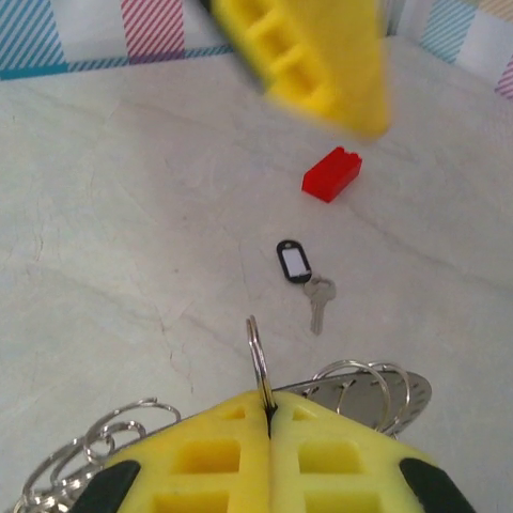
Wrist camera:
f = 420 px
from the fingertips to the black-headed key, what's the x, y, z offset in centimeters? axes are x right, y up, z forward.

(2.9, 2.3, 24.0)

